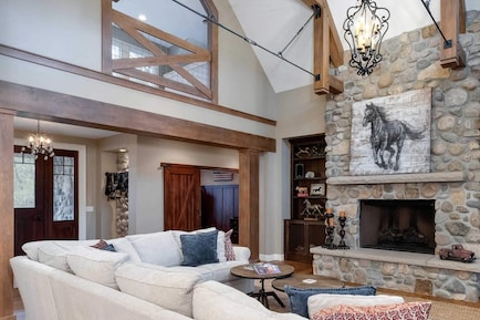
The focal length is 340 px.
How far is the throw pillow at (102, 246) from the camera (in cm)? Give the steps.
Edge pixels: (90, 245), (116, 250)
True span ≈ 28.1 cm
Span in pixels = √((116 − 90)² + (250 − 245)²) = 26 px
Distance from the camera = focal length × true span / span in pixels = 340 × 28.1 / 26 = 367.5 cm
